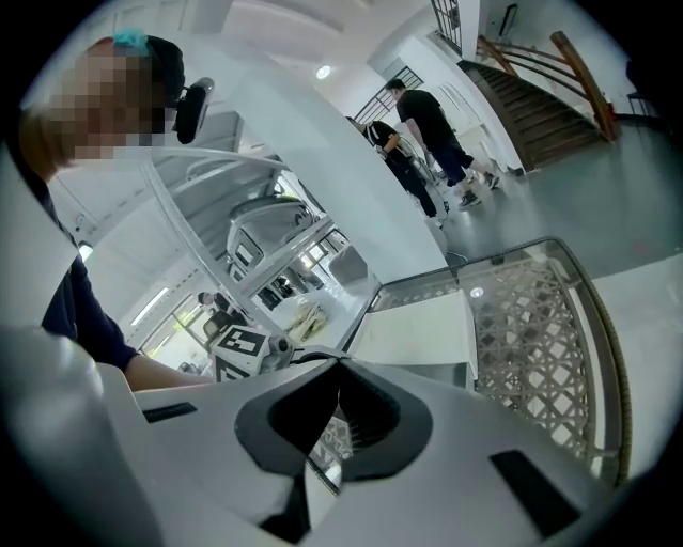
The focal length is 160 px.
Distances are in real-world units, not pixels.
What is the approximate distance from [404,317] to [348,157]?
48.8 cm

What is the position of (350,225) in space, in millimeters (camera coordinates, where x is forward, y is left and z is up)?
(583, -32, 176)

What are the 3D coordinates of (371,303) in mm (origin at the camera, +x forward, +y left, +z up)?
(613, -116, -118)

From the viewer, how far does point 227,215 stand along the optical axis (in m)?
0.765

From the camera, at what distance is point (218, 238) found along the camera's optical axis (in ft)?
2.939

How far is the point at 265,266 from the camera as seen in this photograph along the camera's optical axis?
48.4cm

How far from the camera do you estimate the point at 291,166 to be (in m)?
0.527

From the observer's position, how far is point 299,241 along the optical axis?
22.22 inches

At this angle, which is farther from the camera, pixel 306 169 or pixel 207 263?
pixel 306 169

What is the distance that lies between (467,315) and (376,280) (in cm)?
49.2

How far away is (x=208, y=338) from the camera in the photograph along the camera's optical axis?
114.9cm

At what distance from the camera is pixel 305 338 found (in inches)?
30.23

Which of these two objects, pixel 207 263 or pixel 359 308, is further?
pixel 359 308

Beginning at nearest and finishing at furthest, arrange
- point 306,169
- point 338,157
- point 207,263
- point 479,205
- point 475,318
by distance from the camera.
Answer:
point 475,318 < point 207,263 < point 338,157 < point 306,169 < point 479,205

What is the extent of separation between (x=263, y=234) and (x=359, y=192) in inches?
13.96

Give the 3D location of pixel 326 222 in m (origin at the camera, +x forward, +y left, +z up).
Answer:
(0.657, 0.063, 0.213)

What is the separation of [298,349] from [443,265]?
717 millimetres

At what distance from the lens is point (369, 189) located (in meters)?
0.464

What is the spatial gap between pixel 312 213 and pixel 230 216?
14.28 inches

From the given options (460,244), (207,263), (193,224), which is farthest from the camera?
(460,244)

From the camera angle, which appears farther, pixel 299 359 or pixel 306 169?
pixel 306 169

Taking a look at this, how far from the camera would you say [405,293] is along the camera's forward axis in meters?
0.531

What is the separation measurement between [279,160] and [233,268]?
23.70 inches
